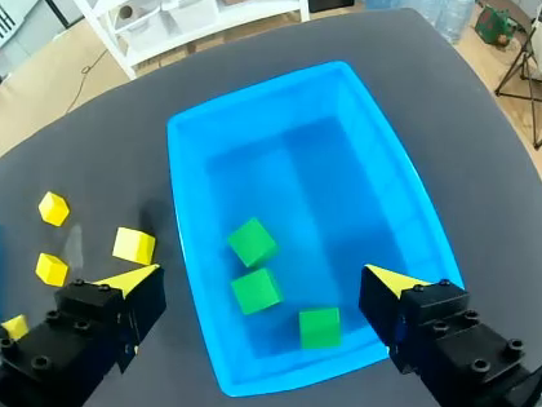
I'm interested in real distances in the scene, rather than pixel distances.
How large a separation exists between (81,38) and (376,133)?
308.6 cm

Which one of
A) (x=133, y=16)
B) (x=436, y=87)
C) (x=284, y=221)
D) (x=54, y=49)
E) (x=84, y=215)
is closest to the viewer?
(x=284, y=221)

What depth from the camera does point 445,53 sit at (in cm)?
28.4

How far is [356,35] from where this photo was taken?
0.316 meters

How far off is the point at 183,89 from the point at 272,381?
34.1 centimetres

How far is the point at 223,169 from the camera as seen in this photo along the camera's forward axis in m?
0.272

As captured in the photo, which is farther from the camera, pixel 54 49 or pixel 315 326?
pixel 54 49

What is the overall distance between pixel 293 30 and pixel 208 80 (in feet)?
0.479

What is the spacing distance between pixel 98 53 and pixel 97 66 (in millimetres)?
211

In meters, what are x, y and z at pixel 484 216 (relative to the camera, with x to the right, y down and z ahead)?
(0.217, 0.020, 0.216)

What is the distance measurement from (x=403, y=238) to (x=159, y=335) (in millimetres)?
244

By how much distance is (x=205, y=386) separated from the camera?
8.35 inches

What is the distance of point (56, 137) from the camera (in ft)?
1.168

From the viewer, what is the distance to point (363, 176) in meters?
0.245

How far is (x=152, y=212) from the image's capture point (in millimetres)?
278

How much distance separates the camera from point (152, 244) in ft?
0.855

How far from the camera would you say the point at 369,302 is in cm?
10.2

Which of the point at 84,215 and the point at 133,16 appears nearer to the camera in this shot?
the point at 84,215

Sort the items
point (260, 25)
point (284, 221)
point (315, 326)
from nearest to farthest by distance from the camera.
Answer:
1. point (315, 326)
2. point (284, 221)
3. point (260, 25)

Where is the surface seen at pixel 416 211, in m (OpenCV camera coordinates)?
(0.103, 0.008, 0.176)

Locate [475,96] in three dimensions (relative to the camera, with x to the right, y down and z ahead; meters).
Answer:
(0.264, -0.129, 0.257)

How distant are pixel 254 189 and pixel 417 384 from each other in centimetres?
24.7

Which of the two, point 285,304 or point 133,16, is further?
point 133,16
